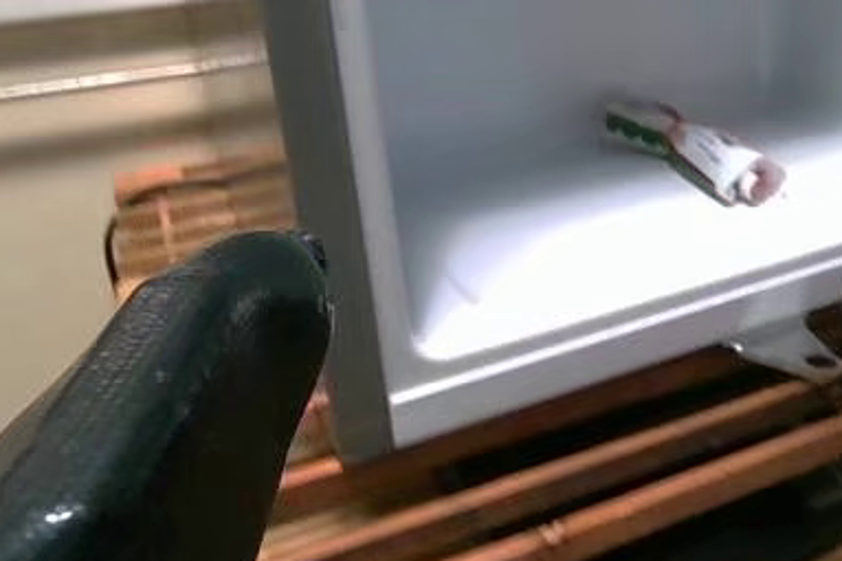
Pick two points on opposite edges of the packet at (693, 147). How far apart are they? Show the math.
Physical size ≈ 3.1 cm
Edge pixels: (678, 173), (707, 126)
Size in pixels = √((707 − 678)² + (173 − 126)²) = 55 px
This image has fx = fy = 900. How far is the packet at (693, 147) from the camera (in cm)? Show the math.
Distance from the camera = focal length × physical size ÷ size in pixels = 900 × 3.1 ÷ 55 = 50.7 cm
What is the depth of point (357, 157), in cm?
32.1
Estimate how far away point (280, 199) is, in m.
0.35
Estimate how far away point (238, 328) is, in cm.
7.4
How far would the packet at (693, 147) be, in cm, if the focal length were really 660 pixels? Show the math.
Distance from the camera = focal length × physical size ÷ size in pixels = 660 × 3.1 ÷ 55 = 37.2 cm
